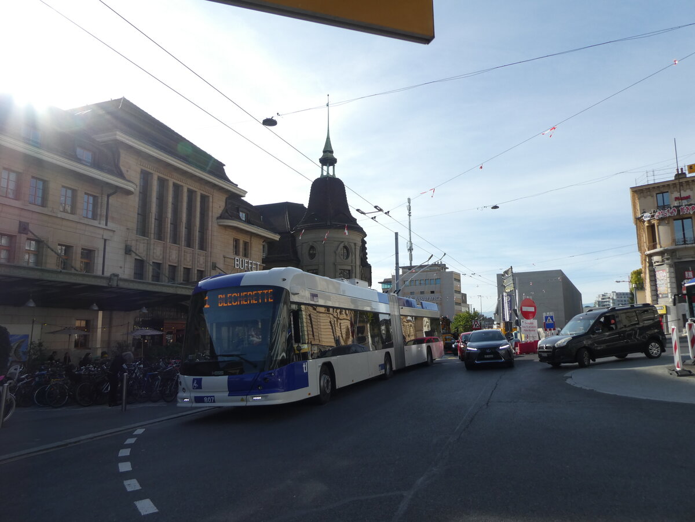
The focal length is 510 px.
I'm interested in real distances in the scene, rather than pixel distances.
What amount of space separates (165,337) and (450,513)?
96.0 feet

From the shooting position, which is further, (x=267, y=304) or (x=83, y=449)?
(x=267, y=304)

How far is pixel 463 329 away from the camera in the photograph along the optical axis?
255 ft

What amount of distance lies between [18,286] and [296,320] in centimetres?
1259

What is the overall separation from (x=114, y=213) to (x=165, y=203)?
489 cm

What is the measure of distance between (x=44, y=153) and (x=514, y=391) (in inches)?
870

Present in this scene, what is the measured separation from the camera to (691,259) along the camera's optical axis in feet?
162

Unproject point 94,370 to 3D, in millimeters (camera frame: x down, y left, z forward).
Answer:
(3337, 7687, 15570)

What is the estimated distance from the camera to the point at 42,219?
2347 centimetres

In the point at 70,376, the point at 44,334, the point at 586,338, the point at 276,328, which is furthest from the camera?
the point at 44,334

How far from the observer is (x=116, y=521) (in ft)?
15.3

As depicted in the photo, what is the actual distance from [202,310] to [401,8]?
858cm

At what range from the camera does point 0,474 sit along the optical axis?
6.82 metres

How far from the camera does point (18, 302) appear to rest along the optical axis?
21.6m

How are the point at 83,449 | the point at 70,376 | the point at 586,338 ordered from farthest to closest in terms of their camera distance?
the point at 586,338 > the point at 70,376 > the point at 83,449

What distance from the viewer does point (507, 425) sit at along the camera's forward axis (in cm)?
810

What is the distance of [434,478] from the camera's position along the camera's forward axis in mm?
5355

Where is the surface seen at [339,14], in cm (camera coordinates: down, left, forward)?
(-190, 6, 395)

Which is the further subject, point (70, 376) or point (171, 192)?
point (171, 192)

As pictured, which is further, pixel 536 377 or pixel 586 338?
pixel 586 338

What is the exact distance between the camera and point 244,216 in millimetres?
41500

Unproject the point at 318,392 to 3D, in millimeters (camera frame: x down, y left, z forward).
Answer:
(2974, 650, 11609)

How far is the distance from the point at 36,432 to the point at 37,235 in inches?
627
